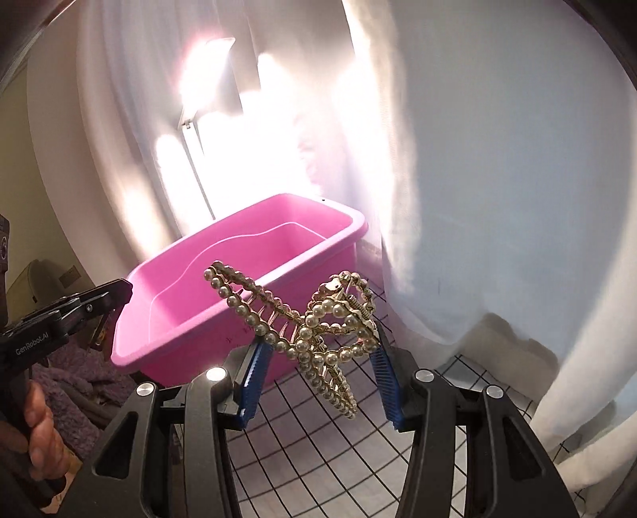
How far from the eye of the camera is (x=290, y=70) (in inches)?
10.23

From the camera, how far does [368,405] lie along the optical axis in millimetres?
292

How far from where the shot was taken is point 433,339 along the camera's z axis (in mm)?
273

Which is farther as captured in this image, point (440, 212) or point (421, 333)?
point (421, 333)

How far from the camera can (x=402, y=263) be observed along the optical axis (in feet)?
0.812

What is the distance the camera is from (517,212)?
170 millimetres

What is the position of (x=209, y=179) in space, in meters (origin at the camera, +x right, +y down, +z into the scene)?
(-0.273, -0.224, 0.534)

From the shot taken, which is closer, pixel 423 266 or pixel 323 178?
pixel 423 266

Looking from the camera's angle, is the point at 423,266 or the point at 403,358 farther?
the point at 423,266

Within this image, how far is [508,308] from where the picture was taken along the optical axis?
8.81 inches

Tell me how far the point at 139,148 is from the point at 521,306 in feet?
2.650

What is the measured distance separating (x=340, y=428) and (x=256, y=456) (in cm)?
12.4

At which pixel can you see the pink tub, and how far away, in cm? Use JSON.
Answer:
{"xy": [159, 351], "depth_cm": 19.5}

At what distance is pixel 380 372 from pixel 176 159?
1.980 feet

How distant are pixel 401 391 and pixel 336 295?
0.162 feet

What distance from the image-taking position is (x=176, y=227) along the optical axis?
0.593 m

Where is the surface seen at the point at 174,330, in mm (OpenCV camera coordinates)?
(-144, 60, 208)

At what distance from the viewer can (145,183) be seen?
48.5cm

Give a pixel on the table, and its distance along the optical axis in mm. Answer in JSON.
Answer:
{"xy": [319, 458], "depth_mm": 245}
